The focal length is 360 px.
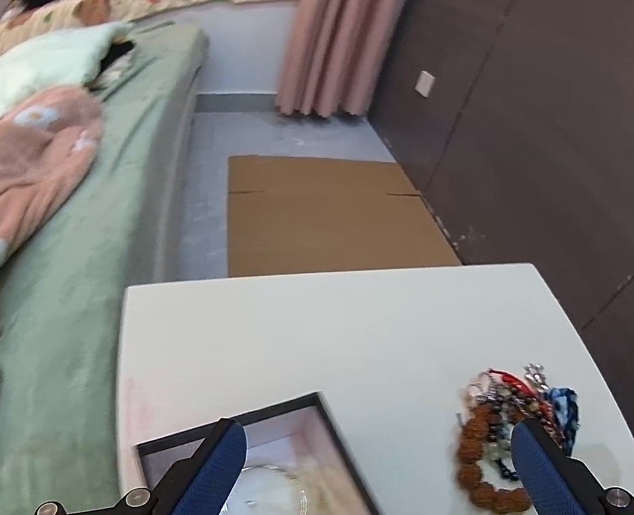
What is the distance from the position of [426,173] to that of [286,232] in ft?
1.885

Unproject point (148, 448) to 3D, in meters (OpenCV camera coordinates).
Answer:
(-0.088, 0.088, 0.148)

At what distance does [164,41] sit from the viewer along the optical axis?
0.944 m

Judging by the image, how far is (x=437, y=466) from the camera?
0.213m

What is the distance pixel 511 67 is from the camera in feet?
2.669

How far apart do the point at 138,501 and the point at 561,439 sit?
0.283 m

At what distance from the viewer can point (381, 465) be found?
0.211 m

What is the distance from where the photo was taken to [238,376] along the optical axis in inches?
9.69

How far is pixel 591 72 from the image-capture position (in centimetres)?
56.8

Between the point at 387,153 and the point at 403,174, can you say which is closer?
the point at 403,174

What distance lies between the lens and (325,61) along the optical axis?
4.643 feet

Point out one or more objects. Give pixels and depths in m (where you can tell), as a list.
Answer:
- large silver hoop (268,507)
- dark panelled wall (610,117): 0.542 m
- white table (374,335): 0.290 m
- green bed (97,265): 0.308 m

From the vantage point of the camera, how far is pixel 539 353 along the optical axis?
0.981ft

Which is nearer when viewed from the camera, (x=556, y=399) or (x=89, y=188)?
(x=556, y=399)

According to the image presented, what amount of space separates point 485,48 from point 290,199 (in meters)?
0.792

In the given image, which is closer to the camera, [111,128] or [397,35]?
[111,128]

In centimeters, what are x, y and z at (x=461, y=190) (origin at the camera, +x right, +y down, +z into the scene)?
(44.5, -22.3, 107.3)

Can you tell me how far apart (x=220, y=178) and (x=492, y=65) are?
3.074 feet
